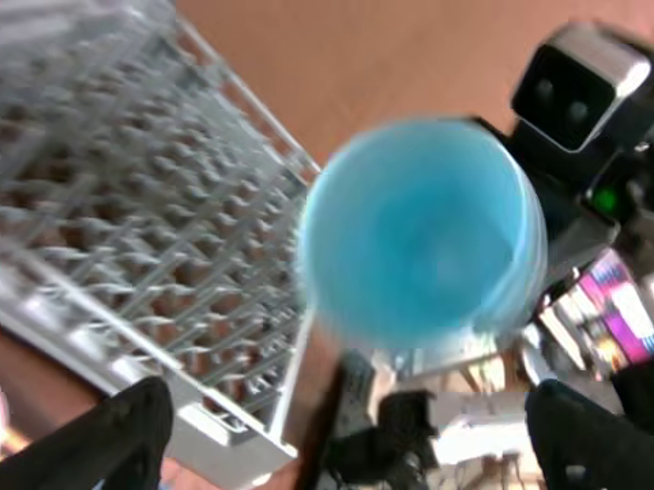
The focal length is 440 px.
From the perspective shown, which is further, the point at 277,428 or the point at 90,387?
the point at 277,428

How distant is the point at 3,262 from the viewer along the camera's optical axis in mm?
329

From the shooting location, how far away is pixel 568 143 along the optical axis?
0.200 m

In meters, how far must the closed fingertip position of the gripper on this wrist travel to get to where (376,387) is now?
0.646

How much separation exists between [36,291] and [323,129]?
669mm

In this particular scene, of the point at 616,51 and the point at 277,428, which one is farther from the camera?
the point at 277,428

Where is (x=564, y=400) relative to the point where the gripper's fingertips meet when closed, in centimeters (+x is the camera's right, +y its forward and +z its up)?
(4.1, -1.3, 0.4)

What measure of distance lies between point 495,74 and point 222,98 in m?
0.492

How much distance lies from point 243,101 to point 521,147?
2.012ft

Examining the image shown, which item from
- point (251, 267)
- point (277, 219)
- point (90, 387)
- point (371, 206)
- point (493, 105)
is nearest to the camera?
point (371, 206)

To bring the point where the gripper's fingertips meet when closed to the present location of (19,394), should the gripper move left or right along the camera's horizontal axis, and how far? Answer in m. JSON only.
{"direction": "left", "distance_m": 0.245}

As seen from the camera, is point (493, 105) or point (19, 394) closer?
point (19, 394)

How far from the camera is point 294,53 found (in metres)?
0.856

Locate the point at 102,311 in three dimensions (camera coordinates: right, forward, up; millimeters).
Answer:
(-168, 341, -50)

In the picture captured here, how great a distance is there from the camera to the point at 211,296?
1.788 feet

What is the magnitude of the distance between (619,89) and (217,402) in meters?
0.359

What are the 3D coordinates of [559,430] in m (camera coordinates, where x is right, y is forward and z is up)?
(0.045, 0.083, -0.036)

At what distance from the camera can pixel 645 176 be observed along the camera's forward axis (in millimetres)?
271

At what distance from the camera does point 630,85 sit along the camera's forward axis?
6.69 inches

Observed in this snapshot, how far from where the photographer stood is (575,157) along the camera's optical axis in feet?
0.670

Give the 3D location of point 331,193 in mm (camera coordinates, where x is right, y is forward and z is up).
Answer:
(2, 134, 15)

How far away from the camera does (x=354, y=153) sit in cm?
13.1

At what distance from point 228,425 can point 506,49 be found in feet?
2.490

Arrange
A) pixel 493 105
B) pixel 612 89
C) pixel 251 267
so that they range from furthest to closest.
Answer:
1. pixel 493 105
2. pixel 251 267
3. pixel 612 89

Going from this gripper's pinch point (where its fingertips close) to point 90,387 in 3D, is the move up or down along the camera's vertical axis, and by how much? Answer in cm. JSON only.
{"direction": "down", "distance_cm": 9.3}

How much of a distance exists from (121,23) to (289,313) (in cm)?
47.3

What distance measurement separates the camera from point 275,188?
2.456 ft
